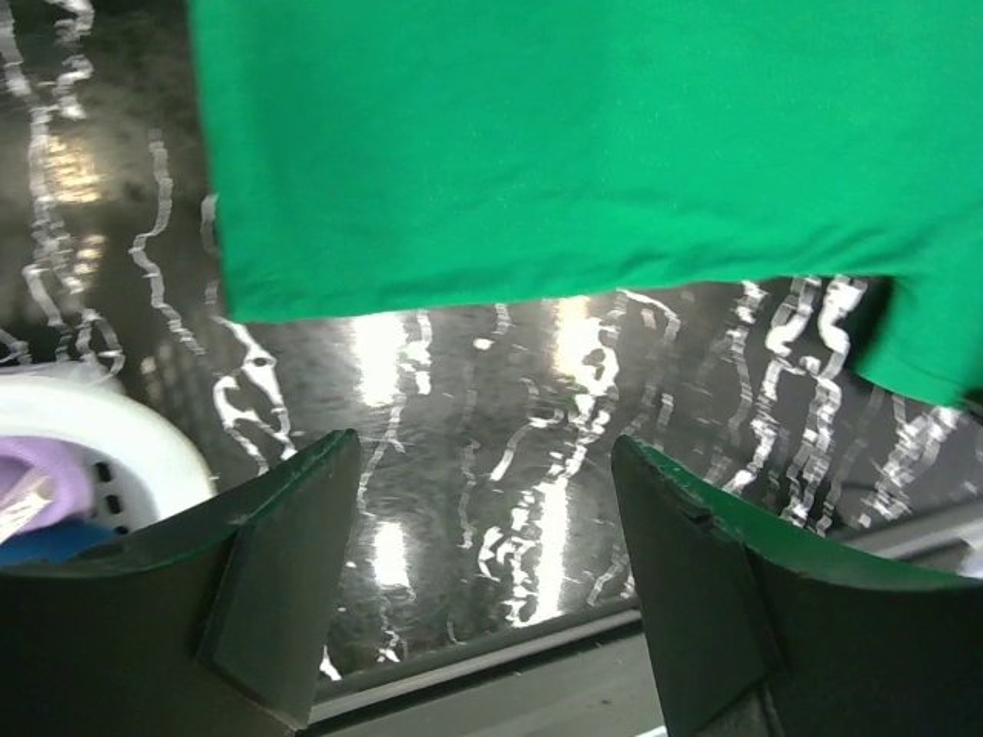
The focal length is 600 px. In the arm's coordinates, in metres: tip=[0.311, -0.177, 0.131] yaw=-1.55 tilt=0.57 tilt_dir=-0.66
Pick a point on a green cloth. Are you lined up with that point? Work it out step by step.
Green cloth: at (421, 152)
Where the gripper would land: (380, 306)
Offset right in the image ~ 0.019 m
Offset up in the image ~ 0.061 m
Image right, in the arm's axes = (cos(yaw), sin(yaw)) = (cos(-1.55), sin(-1.55)) = (0.021, -1.000)
Image up, in the arm's axes = (-sin(yaw), cos(yaw)) = (1.000, 0.021)
Move = offset right * image right + offset up * image up = 0.019 * (0.021, -1.000) + 0.061 * (1.000, 0.021) = (0.061, -0.018) m
Target = tip + move = (0.311, -0.177) + (0.061, -0.018) = (0.372, -0.195) m
Distance to move = sqrt(0.061**2 + (-0.018)**2) = 0.064 m
Lined up (within 0.02 m)? 0.064 >= 0.02, so no
